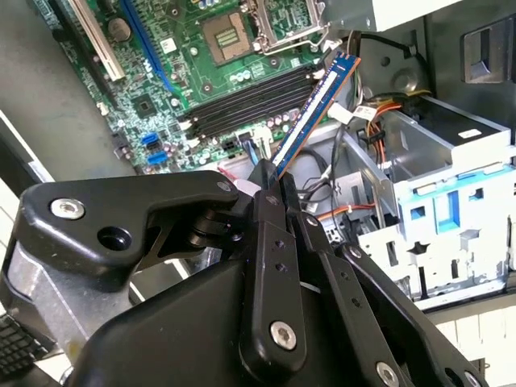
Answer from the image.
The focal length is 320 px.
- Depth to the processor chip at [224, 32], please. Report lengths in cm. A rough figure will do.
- 31 centimeters.
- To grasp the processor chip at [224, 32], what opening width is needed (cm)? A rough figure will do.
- 4 centimeters.
